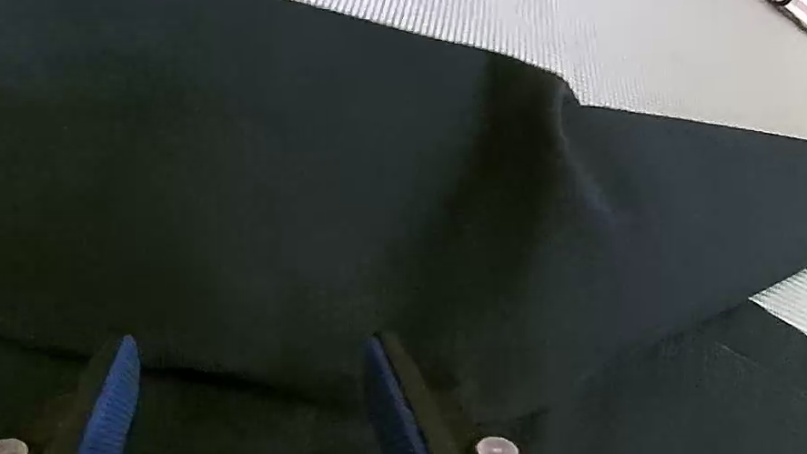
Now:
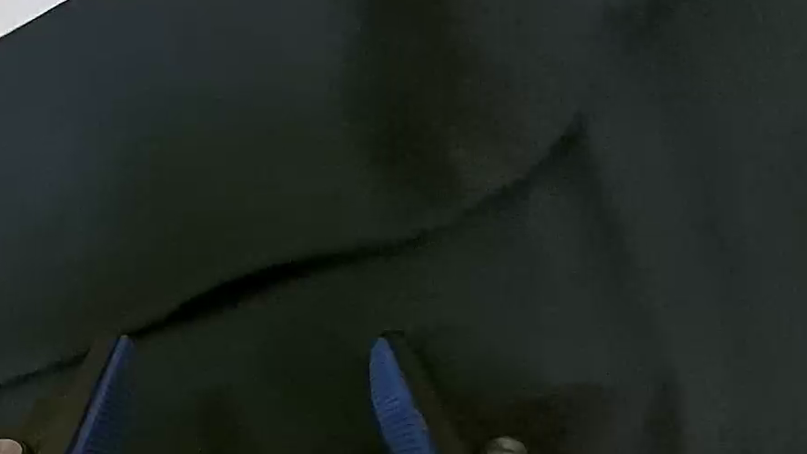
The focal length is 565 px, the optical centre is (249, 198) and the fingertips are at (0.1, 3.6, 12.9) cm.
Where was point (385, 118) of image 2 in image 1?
[419, 297]
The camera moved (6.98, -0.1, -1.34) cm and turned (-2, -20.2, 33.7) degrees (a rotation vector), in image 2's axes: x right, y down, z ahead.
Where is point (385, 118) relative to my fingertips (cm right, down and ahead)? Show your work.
Match in image 1: (419, 297)
Lens distortion: small
Without the rotation = (419, 297) rotated by (2, 20.2, -33.7) degrees = (689, 97)
Shift in x = 689 - 385 = 304 px
Pixels from centre = 689 - 249 = 440 px
Depth = (focal length * move right - pixels from centre * move ahead) / shift = (565 * 6.98 - 440 * (-1.34)) / 304 = (3943.7 - (-589.6)) / 304 = 4533.3 / 304 = 14.9 cm
Right of the camera = (x - centre x) * depth / focal length = (385 - 249) * 14.9 / 565 = 3.6 cm
Down from the camera = (y - centre y) * depth / focal length = (118 - 198) * 14.9 / 565 = -2.1 cm
From the fingertips = (right, down, depth) - fingertips = (3.6, -2.1, 14.9) - (0.1, 3.6, 12.9) = (3.5, -5.7, 2.0) cm
If I closed now, would that point be between the fingertips? no
